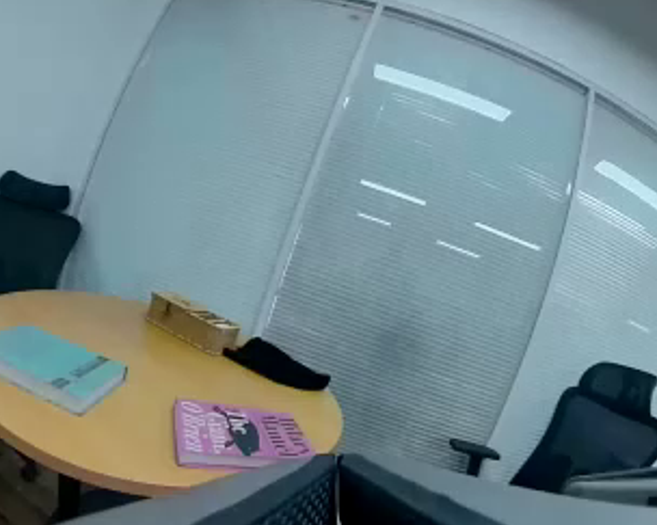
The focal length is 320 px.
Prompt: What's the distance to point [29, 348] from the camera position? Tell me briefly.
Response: Along the camera's viewing axis, point [29, 348] is 0.45 meters out.

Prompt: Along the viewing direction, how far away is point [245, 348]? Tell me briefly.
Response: The camera sees point [245, 348] at a depth of 1.02 meters.

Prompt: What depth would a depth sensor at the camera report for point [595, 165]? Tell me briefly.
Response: The range from the camera to point [595, 165] is 1.23 meters.

